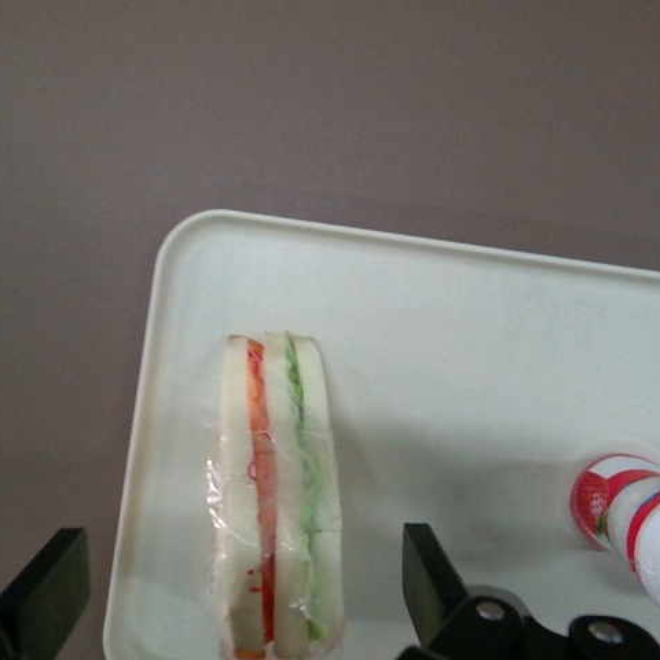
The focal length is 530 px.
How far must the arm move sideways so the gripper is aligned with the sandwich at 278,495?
1.1 cm to the right
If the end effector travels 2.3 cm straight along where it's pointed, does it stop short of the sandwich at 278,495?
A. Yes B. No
A.
